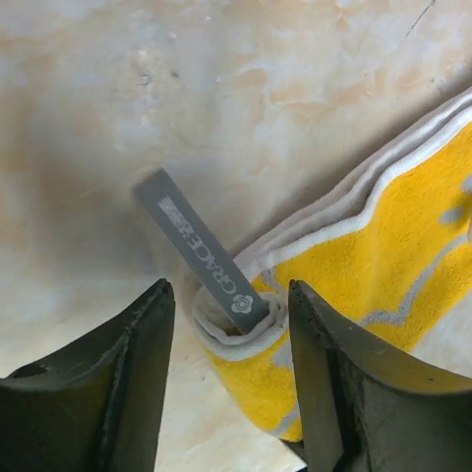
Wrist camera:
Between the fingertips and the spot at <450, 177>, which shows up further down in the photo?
The fingertips

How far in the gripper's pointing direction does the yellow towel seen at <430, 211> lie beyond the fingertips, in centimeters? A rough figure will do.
6 cm

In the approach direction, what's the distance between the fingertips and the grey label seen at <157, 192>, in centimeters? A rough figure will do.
2 cm

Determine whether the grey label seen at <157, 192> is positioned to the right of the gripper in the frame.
No

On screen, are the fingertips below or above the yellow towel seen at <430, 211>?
Below

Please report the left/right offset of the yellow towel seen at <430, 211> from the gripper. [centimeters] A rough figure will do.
10 cm to the right

